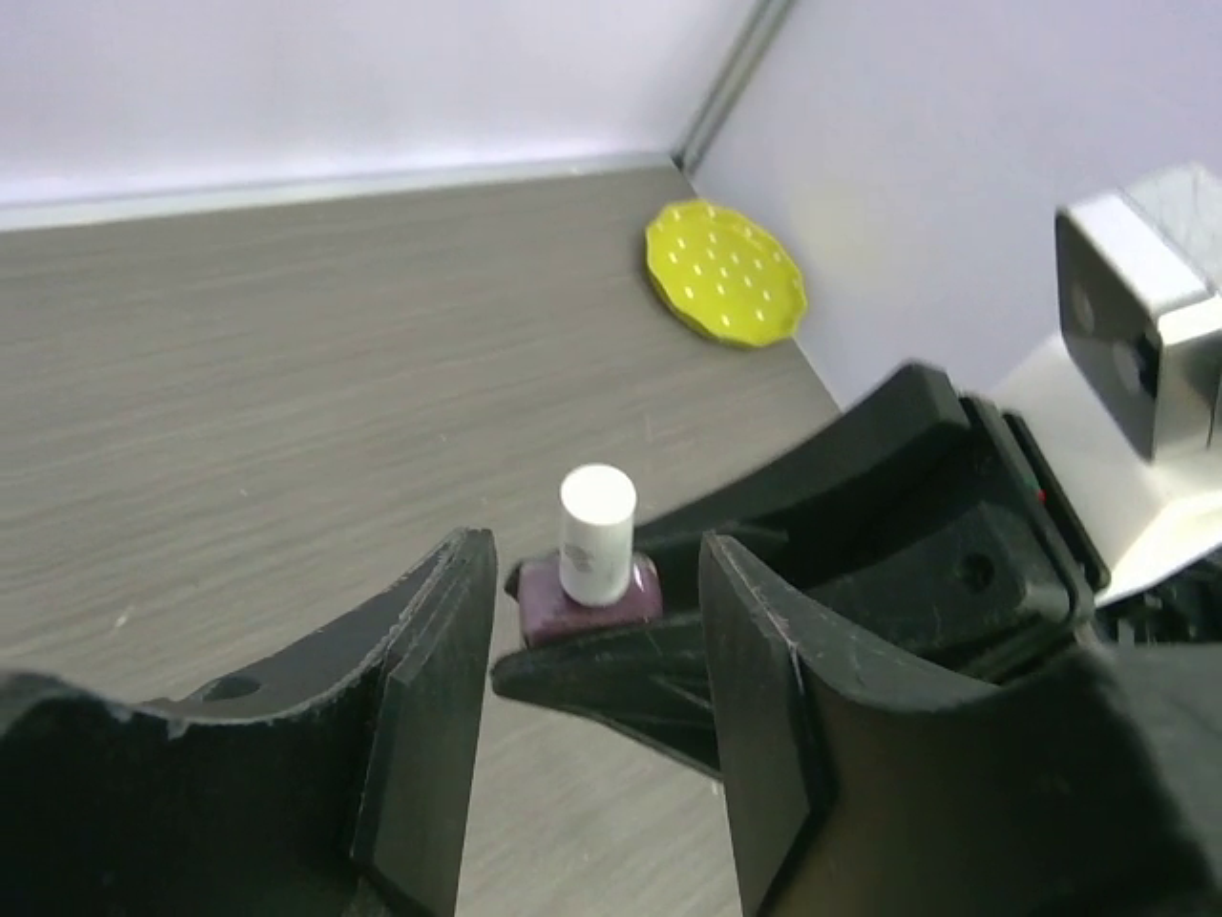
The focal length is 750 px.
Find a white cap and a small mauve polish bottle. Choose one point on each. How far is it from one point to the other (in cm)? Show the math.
White cap: pixel (596, 491), depth ≈ 15.3 cm
Small mauve polish bottle: pixel (587, 587), depth ≈ 16.9 cm
Gap across the image ≈ 2.2 cm
Depth gap = 16.9 − 15.3 = 1.6 cm
Straight-line distance = √(gap across the image² + depth gap²) = √(2.2² + 1.6²) = 2.7 cm
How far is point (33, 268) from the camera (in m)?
0.55
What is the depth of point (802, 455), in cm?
18.6
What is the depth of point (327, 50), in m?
0.60
